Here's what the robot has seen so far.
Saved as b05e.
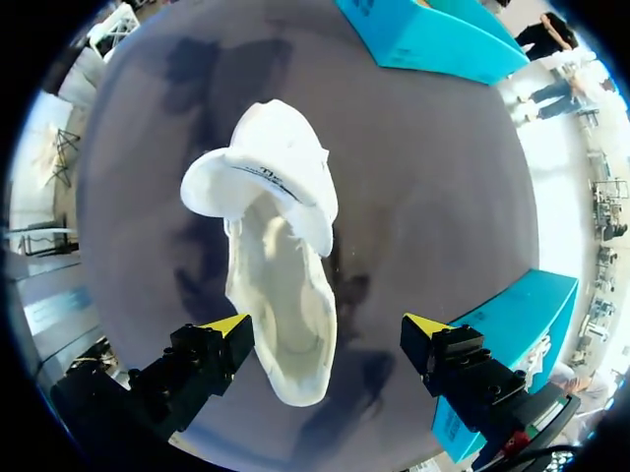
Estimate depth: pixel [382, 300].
25.1cm
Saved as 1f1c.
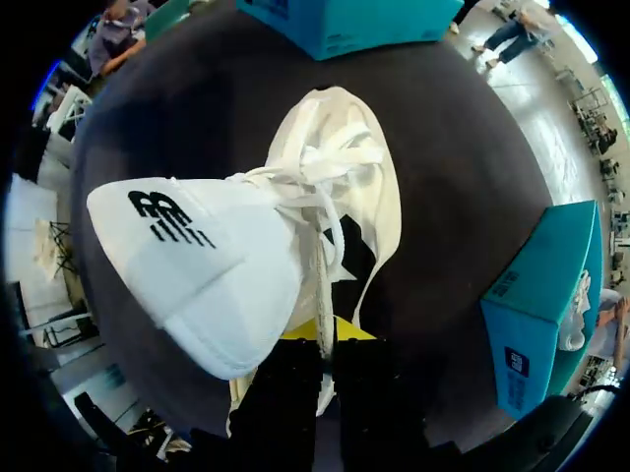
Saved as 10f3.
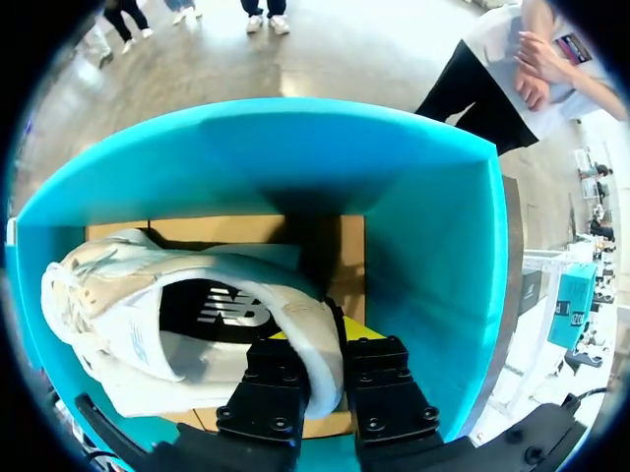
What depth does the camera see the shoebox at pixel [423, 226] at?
9.3cm
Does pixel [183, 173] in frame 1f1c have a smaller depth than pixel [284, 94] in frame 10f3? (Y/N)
Y
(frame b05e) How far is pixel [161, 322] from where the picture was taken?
21.8cm
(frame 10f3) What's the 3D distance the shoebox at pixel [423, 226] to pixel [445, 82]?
71.8cm
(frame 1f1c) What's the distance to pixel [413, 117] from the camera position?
22.4cm
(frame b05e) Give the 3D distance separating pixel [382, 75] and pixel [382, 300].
32.3cm
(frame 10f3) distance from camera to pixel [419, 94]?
108.5cm
